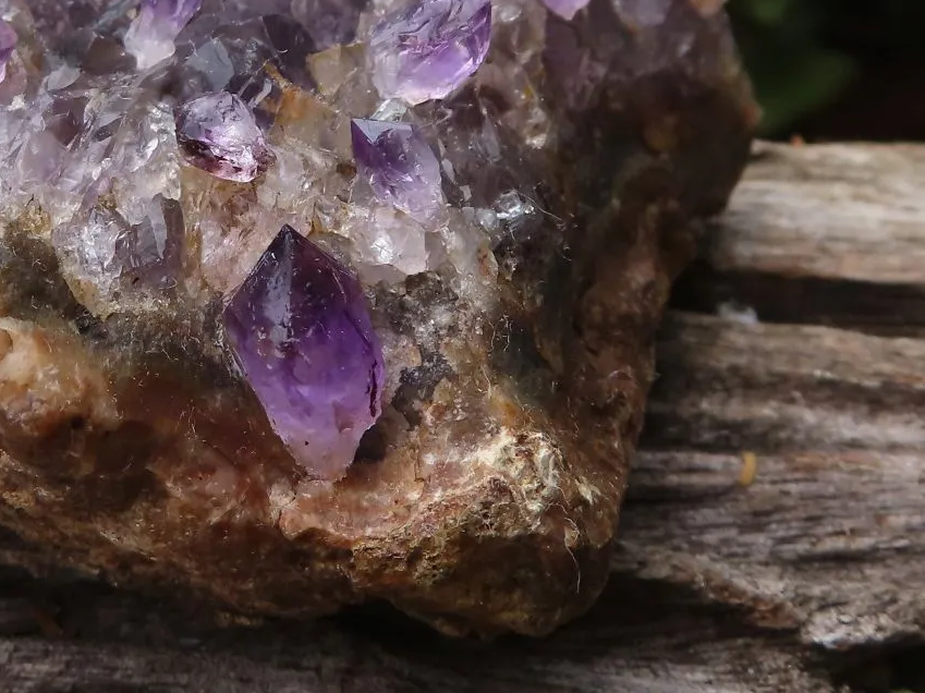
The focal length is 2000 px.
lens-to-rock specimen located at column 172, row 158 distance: 179 millimetres
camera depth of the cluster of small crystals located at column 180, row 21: 185 millimetres
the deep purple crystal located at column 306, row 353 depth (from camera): 168 millimetres
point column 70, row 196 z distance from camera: 181 millimetres
